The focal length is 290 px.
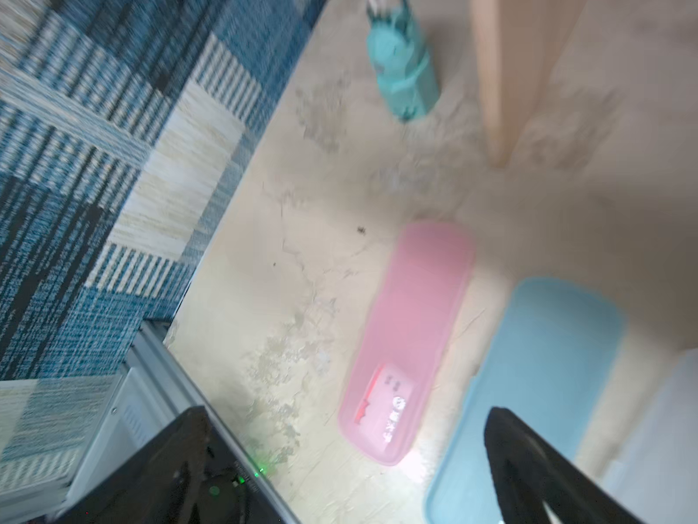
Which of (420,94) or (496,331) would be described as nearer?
(496,331)

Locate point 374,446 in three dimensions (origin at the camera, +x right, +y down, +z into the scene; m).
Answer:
(0.025, 0.167, 0.287)

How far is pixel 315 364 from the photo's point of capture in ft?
1.105

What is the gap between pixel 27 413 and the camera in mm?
424

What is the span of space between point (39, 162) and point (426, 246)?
0.457 m

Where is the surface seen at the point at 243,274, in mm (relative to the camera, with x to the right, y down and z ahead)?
(-153, 17, 423)

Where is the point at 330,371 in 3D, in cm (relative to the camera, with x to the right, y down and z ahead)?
(-2.0, 11.3, 32.6)

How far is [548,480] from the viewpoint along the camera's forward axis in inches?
2.68

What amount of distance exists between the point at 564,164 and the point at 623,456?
217 millimetres

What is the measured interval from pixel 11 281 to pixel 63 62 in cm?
25.5

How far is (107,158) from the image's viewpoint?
38.6 cm

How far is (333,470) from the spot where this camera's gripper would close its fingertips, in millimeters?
253

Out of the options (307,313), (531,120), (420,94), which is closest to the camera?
(531,120)

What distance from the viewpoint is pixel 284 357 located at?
14.15 inches

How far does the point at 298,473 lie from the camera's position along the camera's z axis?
0.317m

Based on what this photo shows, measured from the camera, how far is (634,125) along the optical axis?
25.1 centimetres

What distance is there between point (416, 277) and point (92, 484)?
0.590 metres

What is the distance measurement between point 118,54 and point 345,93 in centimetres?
28.4

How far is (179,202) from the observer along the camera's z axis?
476 mm

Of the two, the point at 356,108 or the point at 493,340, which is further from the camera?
the point at 356,108

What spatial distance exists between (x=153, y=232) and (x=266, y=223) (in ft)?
0.648

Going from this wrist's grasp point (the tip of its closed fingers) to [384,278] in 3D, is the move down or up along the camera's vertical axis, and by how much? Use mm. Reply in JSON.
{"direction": "up", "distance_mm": 33}

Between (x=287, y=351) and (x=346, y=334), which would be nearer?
(x=346, y=334)

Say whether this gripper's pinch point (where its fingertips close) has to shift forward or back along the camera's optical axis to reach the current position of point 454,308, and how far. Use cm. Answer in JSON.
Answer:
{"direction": "forward", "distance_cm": 18.7}

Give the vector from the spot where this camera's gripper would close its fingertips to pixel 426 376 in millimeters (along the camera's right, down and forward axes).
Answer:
(74, 51, 184)

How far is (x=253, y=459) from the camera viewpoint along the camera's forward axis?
0.346 metres

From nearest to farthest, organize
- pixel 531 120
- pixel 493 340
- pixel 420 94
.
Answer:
1. pixel 493 340
2. pixel 531 120
3. pixel 420 94
